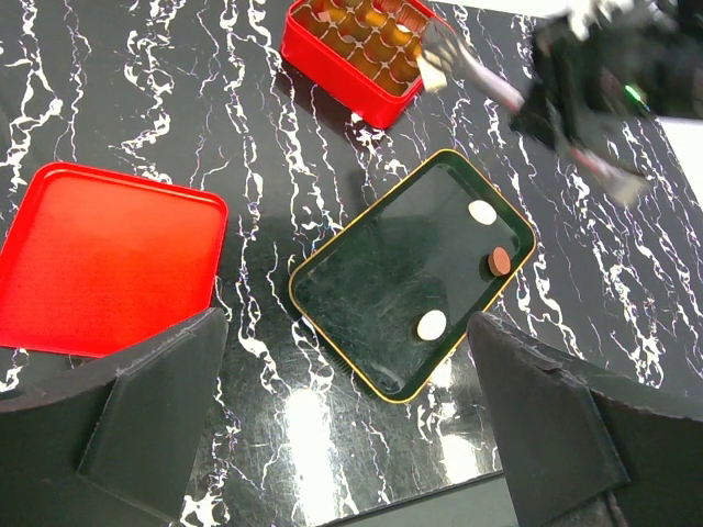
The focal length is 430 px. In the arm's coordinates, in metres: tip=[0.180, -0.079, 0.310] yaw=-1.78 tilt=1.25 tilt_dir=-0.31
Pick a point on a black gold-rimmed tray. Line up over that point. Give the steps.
Black gold-rimmed tray: pixel (348, 309)
Going straight down, the gripper lands at: (258, 394)
Offset right in the image: about 0.090 m
Offset up in the image: about 0.093 m
Image right, in the arm's axes = (cos(yaw), sin(yaw)) = (cos(-1.78), sin(-1.78)) = (-0.208, -0.978)
Image up, in the arm's axes = (-sin(yaw), cos(yaw)) = (0.978, -0.208)
Move = offset right * image right + offset up * image up = 0.090 * (-0.208, -0.978) + 0.093 * (0.978, -0.208) = (0.072, -0.107) m
New position = tip + move = (0.180, -0.079) + (0.072, -0.107) = (0.252, -0.186) m
Length of the move = sqrt(0.072^2 + (-0.107)^2) = 0.129 m
Lined up to begin with (within 0.02 m)? 0.129 >= 0.02, so no
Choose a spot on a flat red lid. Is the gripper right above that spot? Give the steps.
Flat red lid: pixel (105, 265)
Going straight down, the gripper lands at: (258, 394)
Offset right in the image: about -0.157 m
Offset up in the image: about 0.115 m
Image right, in the arm's axes = (cos(yaw), sin(yaw)) = (cos(-1.78), sin(-1.78)) = (-0.208, -0.978)
Image up, in the arm's axes = (-sin(yaw), cos(yaw)) = (0.978, -0.208)
Move = offset right * image right + offset up * image up = -0.157 * (-0.208, -0.978) + 0.115 * (0.978, -0.208) = (0.145, 0.130) m
New position = tip + move = (0.180, -0.079) + (0.145, 0.130) = (0.325, 0.051) m
Length of the move = sqrt(0.145^2 + 0.130^2) = 0.195 m
Lined up (within 0.02 m)? 0.195 >= 0.02, so no
